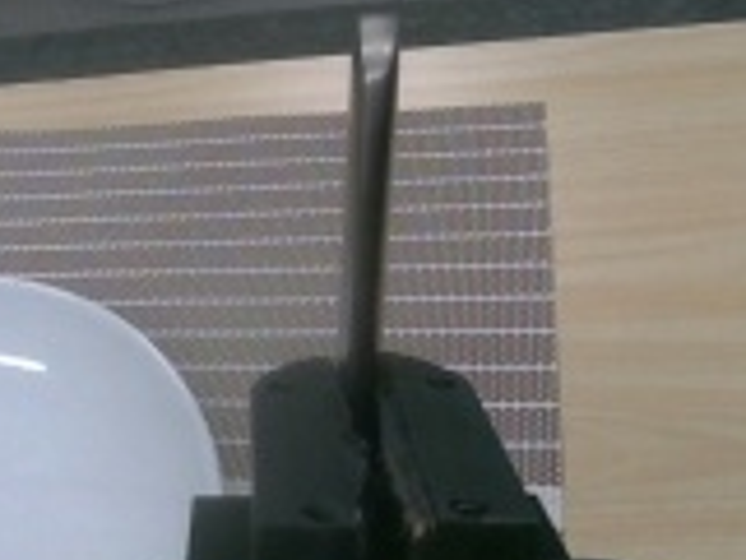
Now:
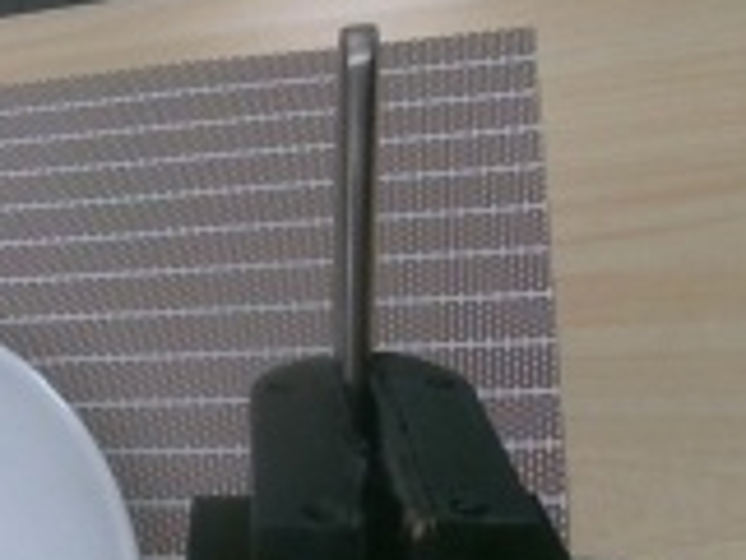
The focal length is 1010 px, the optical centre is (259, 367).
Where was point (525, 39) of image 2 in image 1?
[537, 111]
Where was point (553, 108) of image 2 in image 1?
[556, 163]
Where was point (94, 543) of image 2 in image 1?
[177, 458]
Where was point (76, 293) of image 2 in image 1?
[159, 285]
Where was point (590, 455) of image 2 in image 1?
[578, 415]
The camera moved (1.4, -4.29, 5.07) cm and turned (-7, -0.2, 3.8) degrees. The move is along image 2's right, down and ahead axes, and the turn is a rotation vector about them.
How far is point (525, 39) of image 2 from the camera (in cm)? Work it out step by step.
Match in image 1: (537, 111)
Lens distortion: small
Without the rotation = (537, 111) rotated by (7, 0.2, -3.8) degrees = (530, -45)
Parallax in y = -45 − 39 = -84 px
Pixels from centre = -45 − 367 = -412 px
Depth = (focal length × move down − pixels from centre × move ahead) / parallax = (1010 × (-4.29) − (-412) × 5.07) / (-84) = (-4332.9 − (-2088.84)) / (-84) = -2244.06 / (-84) = 26.7 cm
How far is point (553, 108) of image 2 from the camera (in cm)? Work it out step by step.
Match in image 1: (556, 163)
Lens distortion: small
Without the rotation = (556, 163) rotated by (7, 0.2, -3.8) degrees = (551, 10)
Parallax in y = 10 − 108 = -98 px
Pixels from centre = 10 − 367 = -357 px
Depth = (focal length × move down − pixels from centre × move ahead) / parallax = (1010 × (-4.29) − (-357) × 5.07) / (-98) = (-4332.9 − (-1809.99)) / (-98) = -2522.91 / (-98) = 25.7 cm
